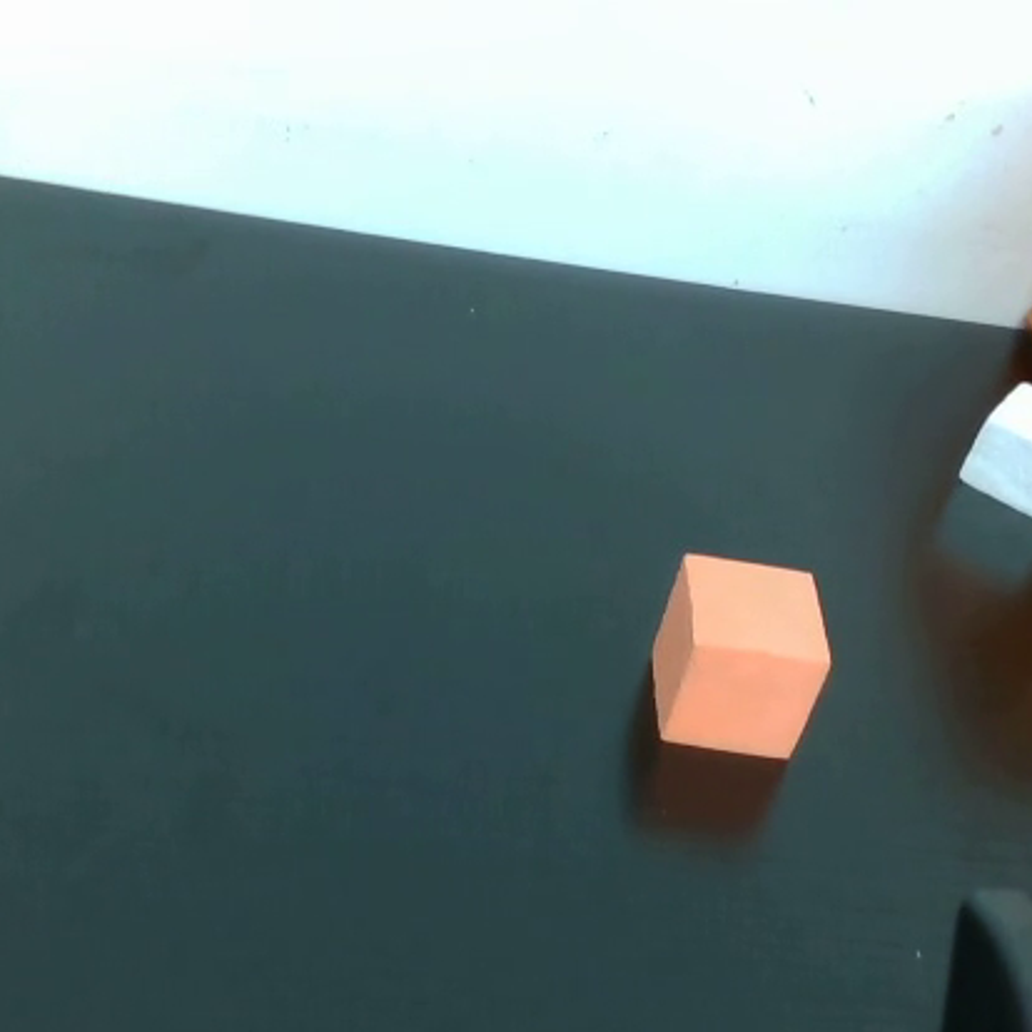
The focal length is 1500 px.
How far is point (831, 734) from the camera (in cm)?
42.1
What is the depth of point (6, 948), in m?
0.323
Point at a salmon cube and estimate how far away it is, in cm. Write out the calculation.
Location: (744, 654)
Edge pixels: (726, 751), (756, 564)
Size in the image = √((756 - 726)² + (751 - 564)²) = 189 px
Actual size ≈ 5.1 cm
Depth = focal length · actual size / size in the image = 1500 · 5.1 / 189 = 40.5 cm
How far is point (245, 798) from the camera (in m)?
0.366
